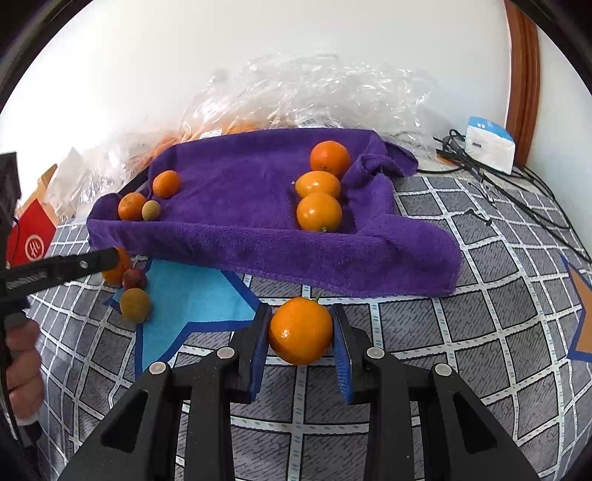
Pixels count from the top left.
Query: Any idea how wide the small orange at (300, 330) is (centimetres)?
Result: about 3.0 centimetres
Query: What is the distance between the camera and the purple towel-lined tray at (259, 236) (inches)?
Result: about 5.3 inches
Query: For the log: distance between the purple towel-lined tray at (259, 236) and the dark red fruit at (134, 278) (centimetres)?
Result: about 11.7 centimetres
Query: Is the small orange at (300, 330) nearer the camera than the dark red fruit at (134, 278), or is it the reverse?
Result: the small orange
